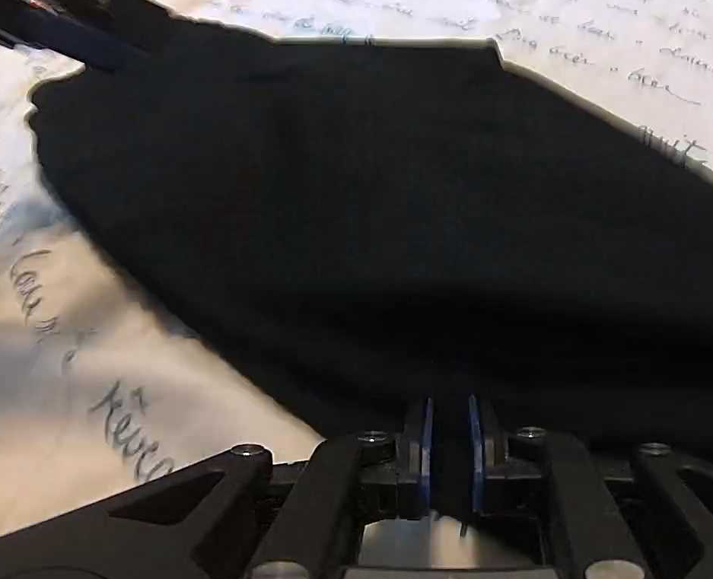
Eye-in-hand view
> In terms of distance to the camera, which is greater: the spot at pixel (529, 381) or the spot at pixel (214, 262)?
The spot at pixel (214, 262) is more distant.
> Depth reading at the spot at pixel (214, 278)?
It's 0.186 m away.
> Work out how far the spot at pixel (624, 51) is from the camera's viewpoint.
The camera is 0.338 m from the spot at pixel (624, 51).
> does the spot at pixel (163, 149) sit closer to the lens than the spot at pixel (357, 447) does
no
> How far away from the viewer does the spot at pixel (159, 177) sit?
That's 0.231 m.
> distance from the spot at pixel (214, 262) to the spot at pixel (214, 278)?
0.007 m or so.
